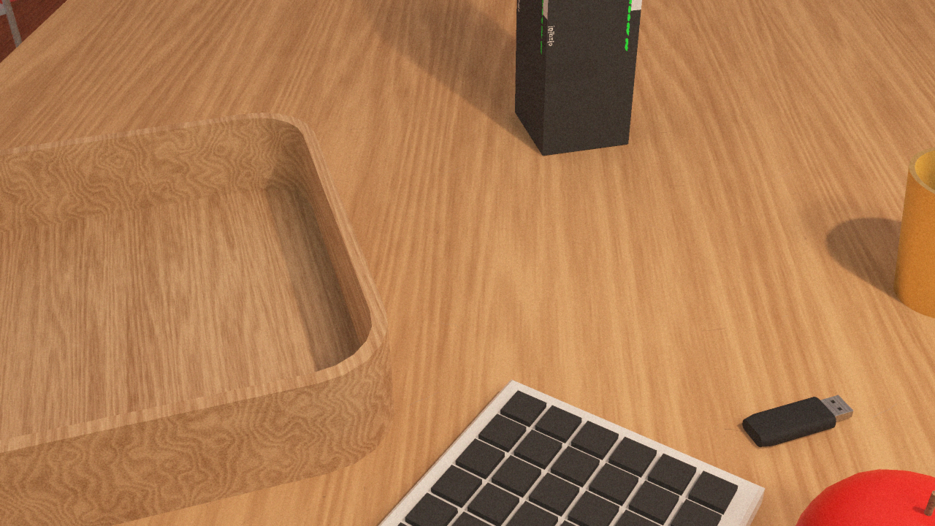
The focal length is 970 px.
Straight-line distance, the USB stick at pixel (795, 420) to the point at (90, 286): 15.6 in.
The camera sees the USB stick at pixel (795, 420) at a depth of 18.2 in.
Relative to the camera, the point at (236, 9) sits at a depth of 36.6 in.
Relative to the camera, the point at (545, 169) sits at a depth of 26.5 in.
Of the point at (90, 286) and the point at (559, 408), the shallower in depth is the point at (559, 408).
Between the point at (530, 249) and the point at (482, 408), the object deeper in the scene is the point at (530, 249).
The Euclidean distance from the point at (545, 169) to the point at (559, 408) measures 10.0 in.
